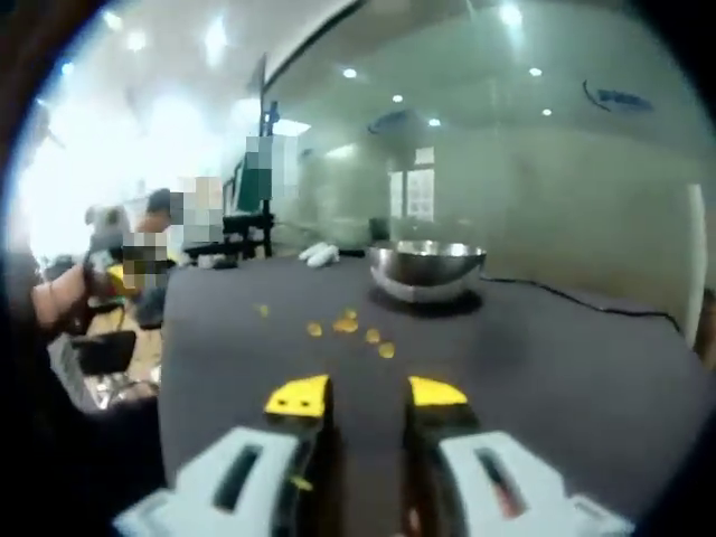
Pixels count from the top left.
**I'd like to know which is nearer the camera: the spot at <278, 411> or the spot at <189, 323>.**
the spot at <278, 411>

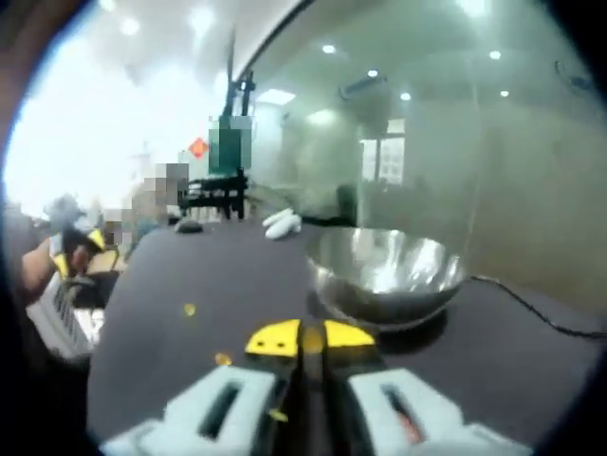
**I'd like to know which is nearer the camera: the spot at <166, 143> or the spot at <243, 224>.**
the spot at <243, 224>

